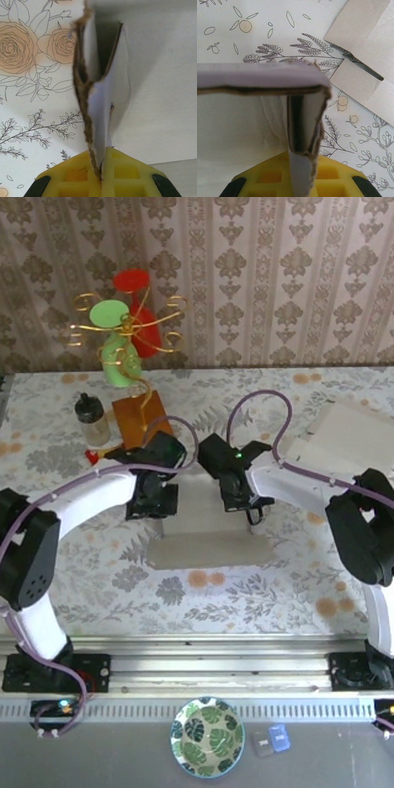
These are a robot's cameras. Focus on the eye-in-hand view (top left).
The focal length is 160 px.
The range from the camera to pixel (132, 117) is 13.1 centimetres.
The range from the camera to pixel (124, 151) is 13.7 centimetres.
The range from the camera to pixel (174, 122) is 13.3 centimetres.
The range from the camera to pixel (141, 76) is 12.4 centimetres.
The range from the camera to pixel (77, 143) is 13.7 centimetres.
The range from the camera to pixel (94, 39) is 11.7 centimetres.
